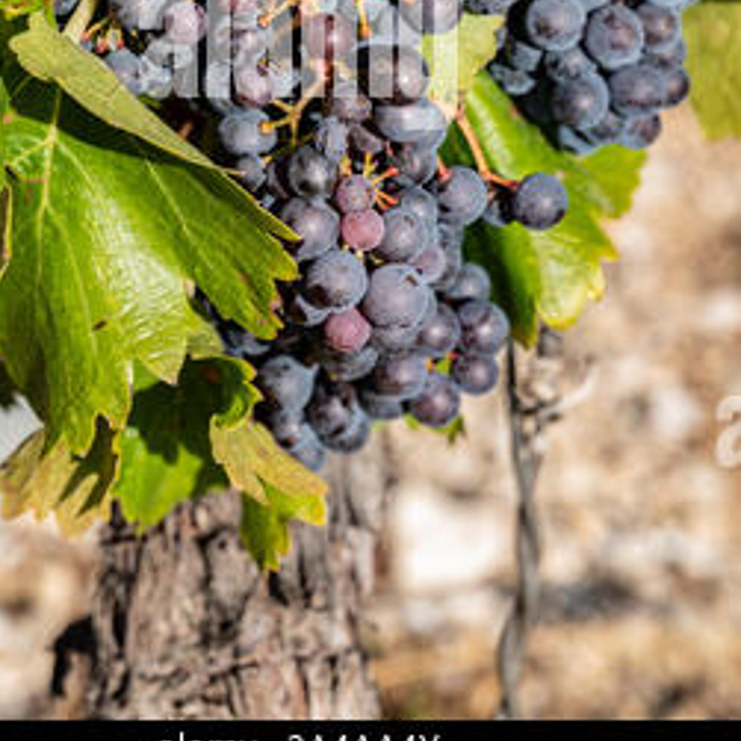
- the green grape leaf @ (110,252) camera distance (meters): 0.420
